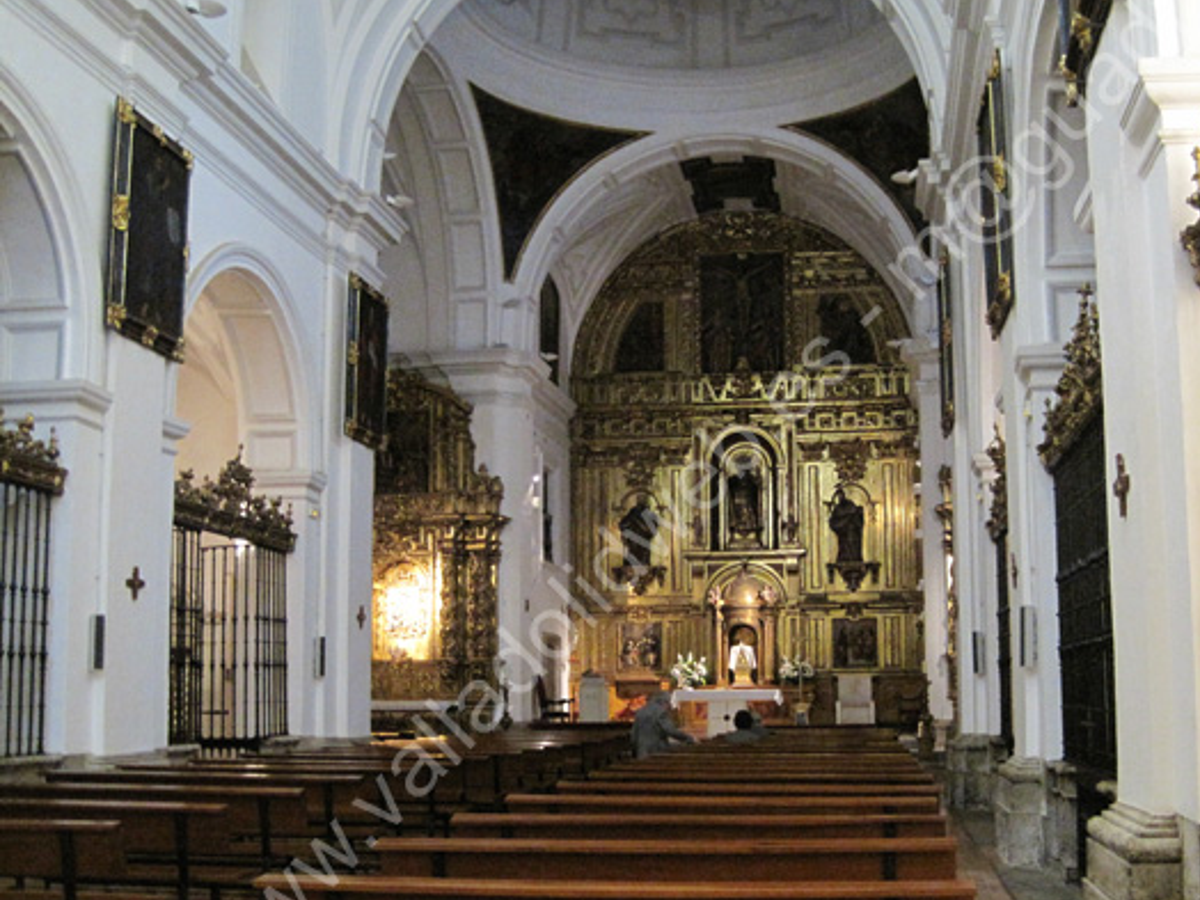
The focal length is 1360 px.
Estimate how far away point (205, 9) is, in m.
11.422
